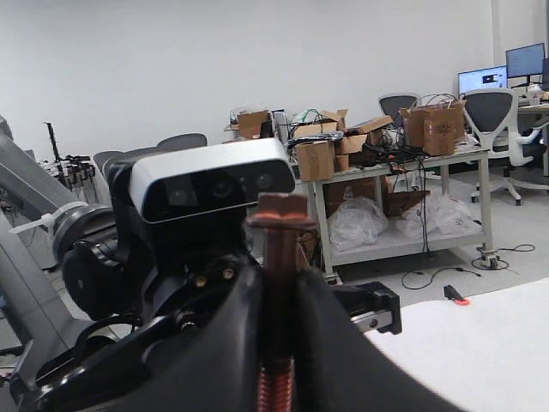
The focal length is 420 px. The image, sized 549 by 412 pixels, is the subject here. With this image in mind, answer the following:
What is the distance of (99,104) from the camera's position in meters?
3.527

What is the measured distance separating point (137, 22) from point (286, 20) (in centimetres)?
122.4

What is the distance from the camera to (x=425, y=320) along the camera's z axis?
658 mm

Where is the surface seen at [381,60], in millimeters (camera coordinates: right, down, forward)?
(891, -1105, 3675)

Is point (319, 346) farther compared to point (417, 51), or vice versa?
point (417, 51)

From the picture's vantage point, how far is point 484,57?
12.404 feet

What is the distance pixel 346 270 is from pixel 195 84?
203.5cm

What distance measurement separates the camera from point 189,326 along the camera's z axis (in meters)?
0.166

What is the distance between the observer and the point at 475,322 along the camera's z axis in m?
0.636

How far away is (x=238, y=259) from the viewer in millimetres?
193

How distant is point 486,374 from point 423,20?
3692mm

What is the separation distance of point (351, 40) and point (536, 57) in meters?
1.690

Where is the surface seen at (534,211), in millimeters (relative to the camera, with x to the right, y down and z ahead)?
(1913, 183, 3163)

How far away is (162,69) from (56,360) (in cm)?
342.4

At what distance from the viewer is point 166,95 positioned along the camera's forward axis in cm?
356.3

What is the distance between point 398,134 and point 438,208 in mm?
526

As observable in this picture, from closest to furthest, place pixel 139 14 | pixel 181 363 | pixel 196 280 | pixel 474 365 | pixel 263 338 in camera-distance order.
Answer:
pixel 181 363 < pixel 263 338 < pixel 196 280 < pixel 474 365 < pixel 139 14

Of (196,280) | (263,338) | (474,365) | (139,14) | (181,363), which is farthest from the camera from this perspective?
(139,14)

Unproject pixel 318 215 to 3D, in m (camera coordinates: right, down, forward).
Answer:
(0.222, 0.157, 2.358)

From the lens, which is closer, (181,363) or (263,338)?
(181,363)

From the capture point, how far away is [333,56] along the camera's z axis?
362.6 centimetres

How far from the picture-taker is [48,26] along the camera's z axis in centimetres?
338.7

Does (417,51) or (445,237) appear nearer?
(445,237)
